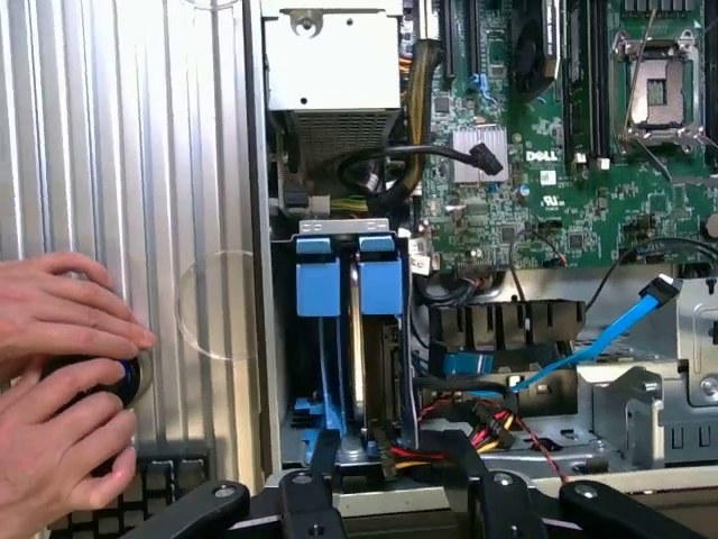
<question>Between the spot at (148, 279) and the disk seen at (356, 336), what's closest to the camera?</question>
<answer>Looks like the disk seen at (356, 336).</answer>
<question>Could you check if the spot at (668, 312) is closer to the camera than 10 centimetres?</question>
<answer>No</answer>
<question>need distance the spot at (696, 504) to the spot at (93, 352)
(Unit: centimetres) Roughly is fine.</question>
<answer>I get 38 centimetres.</answer>
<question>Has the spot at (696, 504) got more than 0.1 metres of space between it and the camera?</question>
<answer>Yes</answer>
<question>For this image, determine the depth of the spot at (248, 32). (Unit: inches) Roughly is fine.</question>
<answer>The spot at (248, 32) sits about 8 inches away.</answer>
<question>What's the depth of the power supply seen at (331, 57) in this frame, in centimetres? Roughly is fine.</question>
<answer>Around 21 centimetres.</answer>
